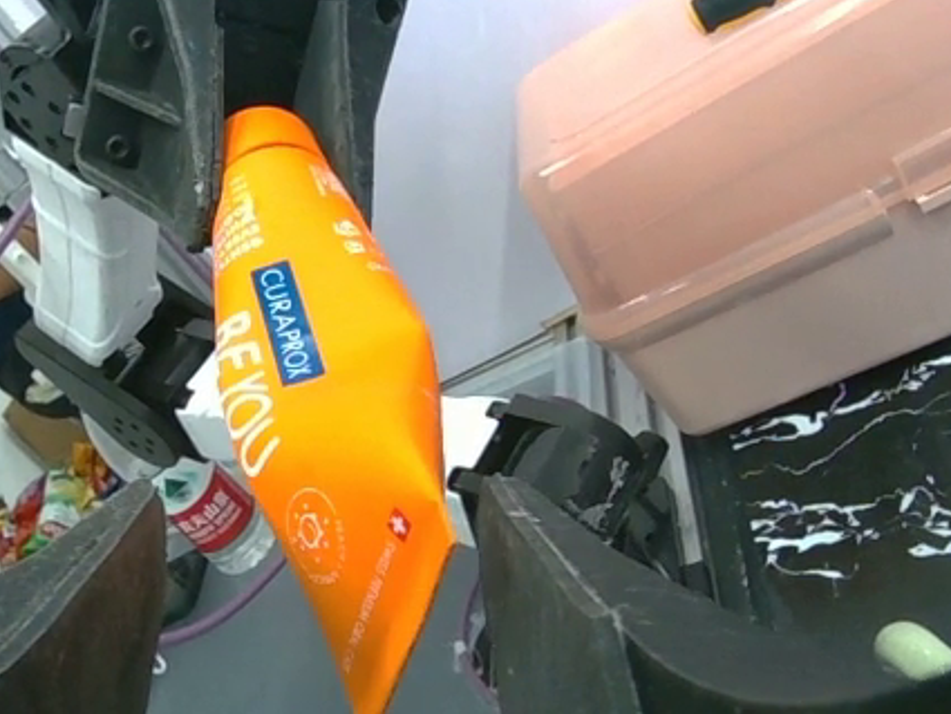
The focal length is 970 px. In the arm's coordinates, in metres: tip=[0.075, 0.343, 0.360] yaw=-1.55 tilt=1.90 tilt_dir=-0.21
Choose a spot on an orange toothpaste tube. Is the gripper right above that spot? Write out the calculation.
Orange toothpaste tube: pixel (325, 350)
Spot straight below the gripper: (286, 485)
Error right in the picture: about 0.014 m
Error up in the picture: about 0.016 m
Picture right, in the arm's axes = (cos(yaw), sin(yaw)) = (cos(-1.55), sin(-1.55)) = (0.021, -1.000)
Picture up, in the arm's axes = (-sin(yaw), cos(yaw)) = (1.000, 0.021)
Move = error right * picture right + error up * picture up = 0.014 * (0.021, -1.000) + 0.016 * (1.000, 0.021) = (0.016, -0.014) m
Target = tip + move = (0.075, 0.343) + (0.016, -0.014) = (0.091, 0.329) m
Length of the move = sqrt(0.016^2 + (-0.014)^2) = 0.021 m
Lined up (within 0.02 m)? 0.021 >= 0.02, so no
